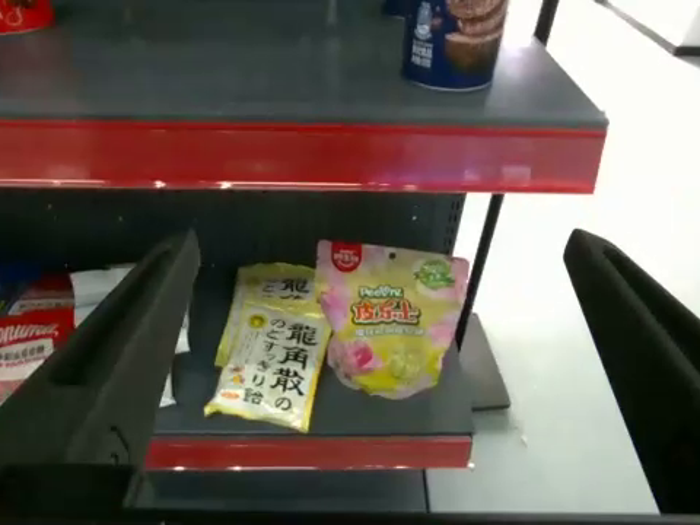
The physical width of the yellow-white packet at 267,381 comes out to 0.12 m.
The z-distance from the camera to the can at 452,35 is 0.30 m.
